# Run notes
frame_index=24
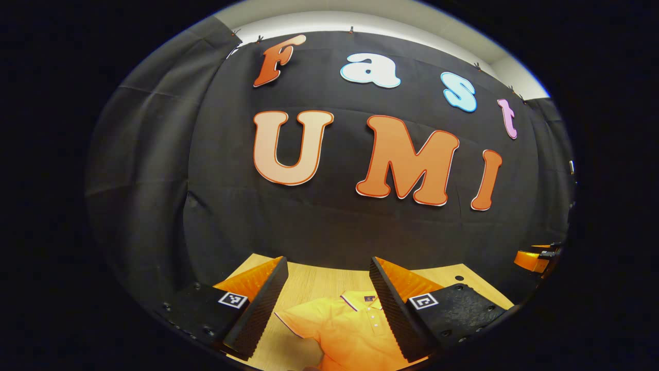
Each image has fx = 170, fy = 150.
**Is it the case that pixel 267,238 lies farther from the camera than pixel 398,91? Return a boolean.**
true

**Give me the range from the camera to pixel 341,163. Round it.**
54cm

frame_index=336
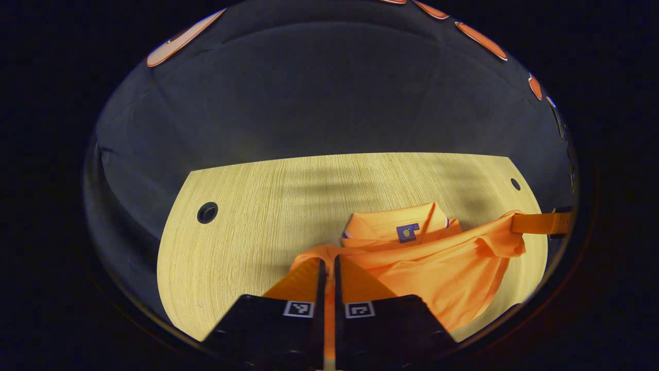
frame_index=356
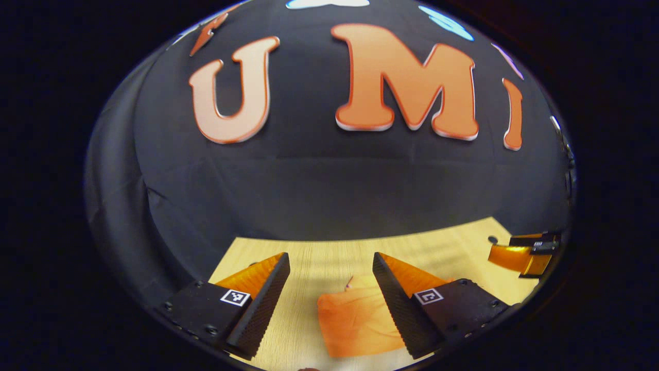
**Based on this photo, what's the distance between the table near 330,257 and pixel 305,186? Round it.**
26cm

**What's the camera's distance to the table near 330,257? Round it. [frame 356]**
46cm

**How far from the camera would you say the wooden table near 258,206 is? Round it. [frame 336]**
28cm

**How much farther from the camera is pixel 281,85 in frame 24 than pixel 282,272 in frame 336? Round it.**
31cm

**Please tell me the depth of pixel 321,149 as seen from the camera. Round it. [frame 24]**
54cm

